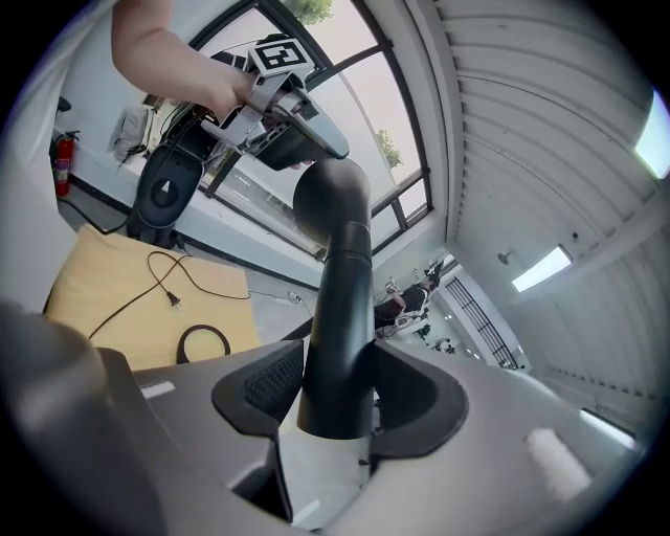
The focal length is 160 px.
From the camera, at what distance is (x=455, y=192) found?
199.3cm

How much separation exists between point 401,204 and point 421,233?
69.7 cm

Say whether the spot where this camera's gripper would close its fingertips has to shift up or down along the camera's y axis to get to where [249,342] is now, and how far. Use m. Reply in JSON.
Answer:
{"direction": "down", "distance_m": 0.207}

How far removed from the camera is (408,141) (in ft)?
5.341

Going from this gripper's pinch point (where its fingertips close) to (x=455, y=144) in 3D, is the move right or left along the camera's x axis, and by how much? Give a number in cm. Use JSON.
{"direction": "right", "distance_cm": 141.1}

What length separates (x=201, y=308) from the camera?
1.258 feet

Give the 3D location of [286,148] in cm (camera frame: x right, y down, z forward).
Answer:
(-7.1, -16.3, 18.8)

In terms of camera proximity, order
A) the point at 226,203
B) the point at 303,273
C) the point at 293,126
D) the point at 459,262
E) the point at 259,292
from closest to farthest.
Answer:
the point at 293,126, the point at 226,203, the point at 259,292, the point at 303,273, the point at 459,262

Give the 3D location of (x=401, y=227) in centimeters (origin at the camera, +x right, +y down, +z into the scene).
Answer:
(120.8, -68.5, 280.2)

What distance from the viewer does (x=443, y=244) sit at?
137.79 inches

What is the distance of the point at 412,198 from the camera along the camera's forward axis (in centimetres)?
245.9

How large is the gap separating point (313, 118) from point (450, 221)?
3.419 m

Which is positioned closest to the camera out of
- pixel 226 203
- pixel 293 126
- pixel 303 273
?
pixel 293 126

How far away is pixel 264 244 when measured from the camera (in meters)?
1.594

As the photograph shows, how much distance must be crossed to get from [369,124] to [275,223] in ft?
5.103

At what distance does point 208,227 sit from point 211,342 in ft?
4.246

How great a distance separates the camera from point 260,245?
1582 millimetres

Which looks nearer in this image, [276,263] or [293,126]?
[293,126]

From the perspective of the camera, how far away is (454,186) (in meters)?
1.901

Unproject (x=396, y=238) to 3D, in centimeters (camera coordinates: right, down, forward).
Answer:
(114.4, -50.5, 292.5)

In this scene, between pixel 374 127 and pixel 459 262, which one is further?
pixel 459 262

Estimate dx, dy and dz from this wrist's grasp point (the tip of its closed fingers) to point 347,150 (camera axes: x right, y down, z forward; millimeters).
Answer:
(20, -199, 71)

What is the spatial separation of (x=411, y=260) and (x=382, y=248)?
61.4 cm

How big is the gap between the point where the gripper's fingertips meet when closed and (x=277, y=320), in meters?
1.715

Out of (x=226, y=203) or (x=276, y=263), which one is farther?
(x=276, y=263)

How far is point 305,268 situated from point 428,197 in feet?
8.112

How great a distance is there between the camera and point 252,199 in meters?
1.512
